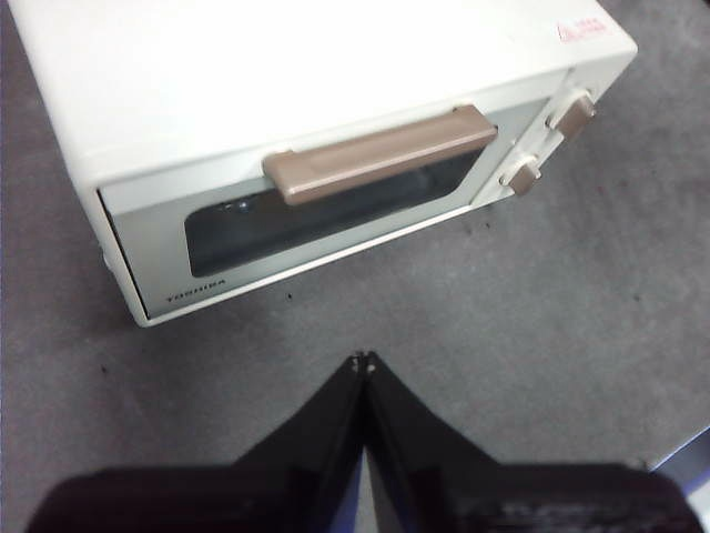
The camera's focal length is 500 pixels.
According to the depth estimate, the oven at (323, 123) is 0.250 metres from the camera.
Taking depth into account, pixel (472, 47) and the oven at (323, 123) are 0.115 metres apart.
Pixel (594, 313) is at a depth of 0.483 metres.
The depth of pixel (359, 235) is 0.409 metres.
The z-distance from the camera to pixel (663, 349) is 0.481 metres.
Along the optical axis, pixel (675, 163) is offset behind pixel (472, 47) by 0.311 metres.
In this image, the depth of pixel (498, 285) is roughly 0.474 metres.
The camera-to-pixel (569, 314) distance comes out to 0.476 metres.
